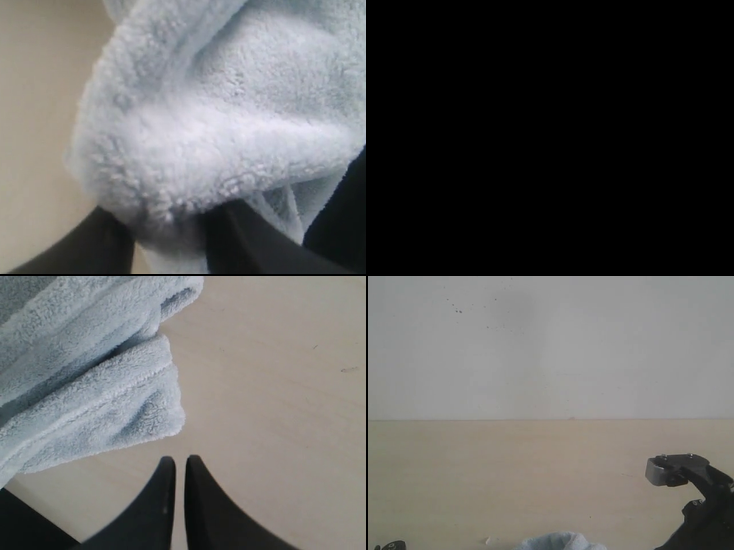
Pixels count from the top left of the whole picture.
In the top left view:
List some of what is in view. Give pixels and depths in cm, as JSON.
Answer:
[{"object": "beige table", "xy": [1, 117], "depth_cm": 16.1}, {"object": "light-blue fluffy towel", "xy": [228, 103], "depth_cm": 10.8}]

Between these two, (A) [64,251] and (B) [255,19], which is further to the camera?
(B) [255,19]

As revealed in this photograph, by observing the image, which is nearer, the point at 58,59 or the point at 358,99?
the point at 358,99

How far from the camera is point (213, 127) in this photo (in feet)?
0.337

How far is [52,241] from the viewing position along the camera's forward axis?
0.173 m

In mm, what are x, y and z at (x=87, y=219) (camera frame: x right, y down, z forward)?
(-24, 21, 88)

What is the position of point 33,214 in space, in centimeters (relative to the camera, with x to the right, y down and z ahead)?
(-7.2, 3.7, 16.9)

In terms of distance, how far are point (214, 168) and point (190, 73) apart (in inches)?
1.18

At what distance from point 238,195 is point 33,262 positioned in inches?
2.25

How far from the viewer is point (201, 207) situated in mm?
97

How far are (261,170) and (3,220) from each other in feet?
0.420

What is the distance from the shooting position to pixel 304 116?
0.116 meters

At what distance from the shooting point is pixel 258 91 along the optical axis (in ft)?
0.361

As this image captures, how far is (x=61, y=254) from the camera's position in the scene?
0.071 metres

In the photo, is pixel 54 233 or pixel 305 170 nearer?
pixel 305 170

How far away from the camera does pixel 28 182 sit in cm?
16.7

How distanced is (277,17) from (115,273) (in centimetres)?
9.3

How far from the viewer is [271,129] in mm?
108
